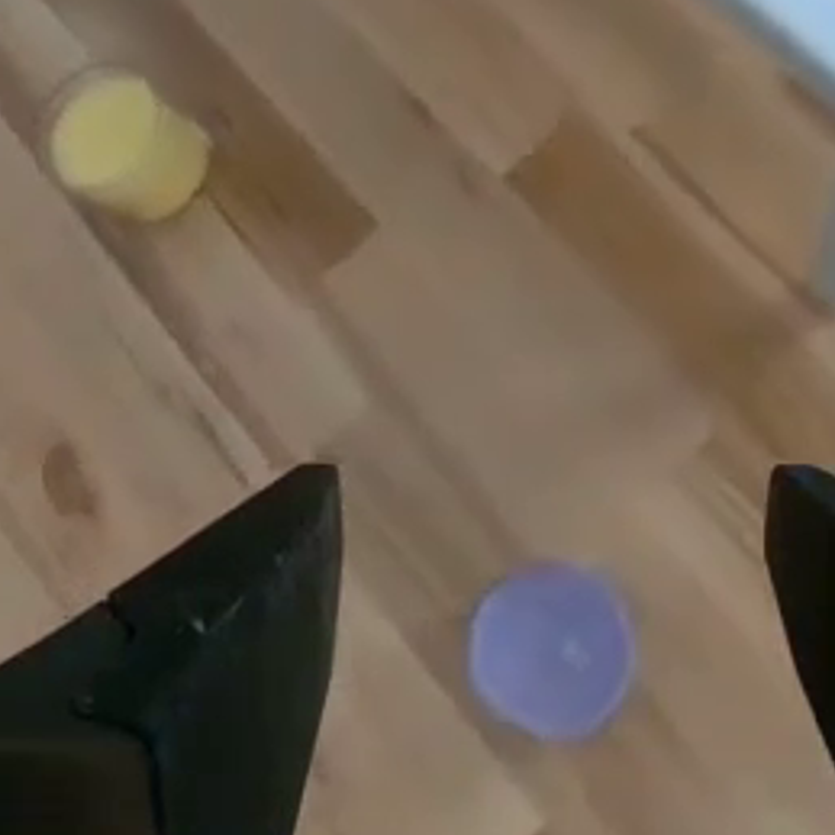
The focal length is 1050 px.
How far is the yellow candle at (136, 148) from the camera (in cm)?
37.9
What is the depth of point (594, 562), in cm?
34.8
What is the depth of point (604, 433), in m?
0.357
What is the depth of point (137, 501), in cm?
38.7
